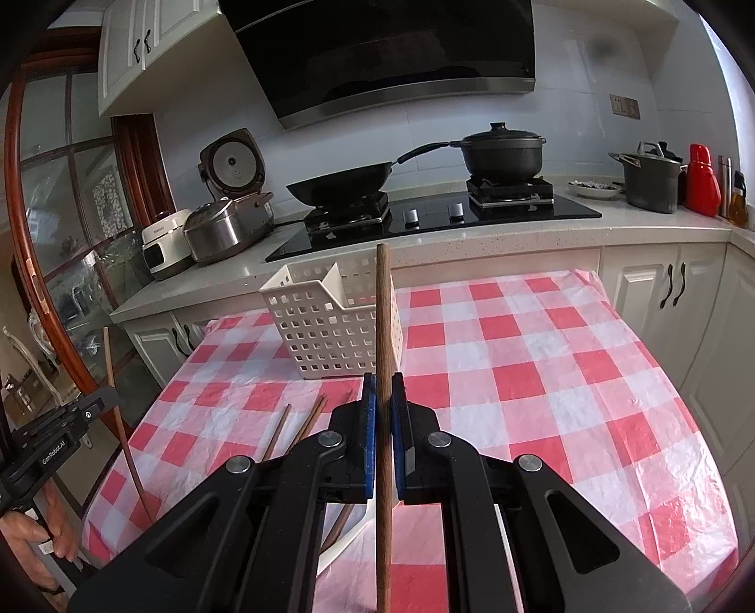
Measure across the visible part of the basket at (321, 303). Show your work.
Actual span ~ 15.8 cm
Edges: (315, 260), (336, 376)
Span in the image = sqrt((336 - 315)**2 + (376 - 260)**2) = 118 px
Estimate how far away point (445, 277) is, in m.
0.55
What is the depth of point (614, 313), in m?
0.36
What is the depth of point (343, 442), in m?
0.07
